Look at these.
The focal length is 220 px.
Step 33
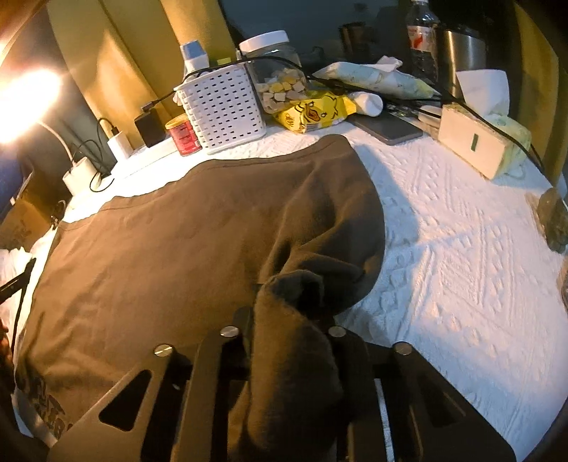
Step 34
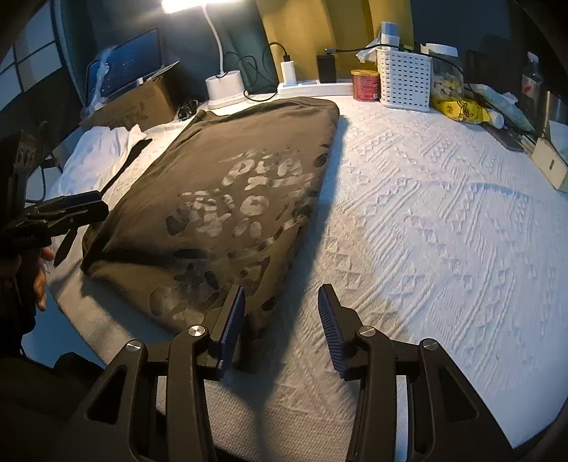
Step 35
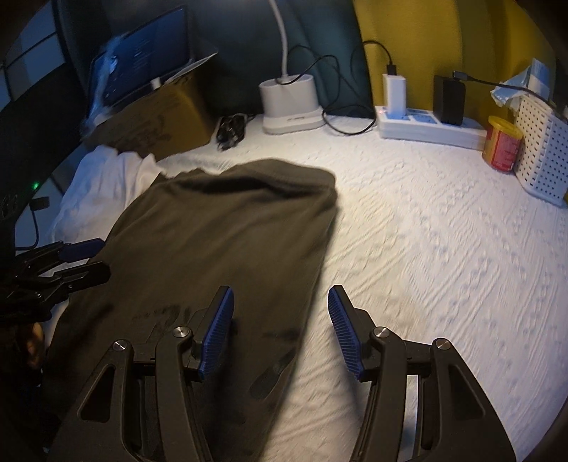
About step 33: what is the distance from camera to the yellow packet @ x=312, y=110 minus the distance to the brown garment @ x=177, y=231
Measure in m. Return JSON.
{"answer_m": 0.056}
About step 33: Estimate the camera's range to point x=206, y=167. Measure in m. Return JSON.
{"answer_m": 0.228}
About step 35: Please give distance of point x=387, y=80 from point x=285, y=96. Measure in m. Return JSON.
{"answer_m": 0.162}
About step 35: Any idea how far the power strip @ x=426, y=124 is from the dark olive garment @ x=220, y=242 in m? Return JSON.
{"answer_m": 0.287}
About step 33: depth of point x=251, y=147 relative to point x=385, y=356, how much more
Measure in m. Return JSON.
{"answer_m": 0.205}
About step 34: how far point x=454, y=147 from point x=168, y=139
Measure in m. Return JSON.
{"answer_m": 0.499}
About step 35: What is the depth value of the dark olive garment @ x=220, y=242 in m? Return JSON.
{"answer_m": 0.169}
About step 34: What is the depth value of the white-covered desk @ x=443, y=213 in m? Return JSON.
{"answer_m": 0.156}
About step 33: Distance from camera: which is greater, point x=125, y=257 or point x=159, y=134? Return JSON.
{"answer": "point x=159, y=134"}
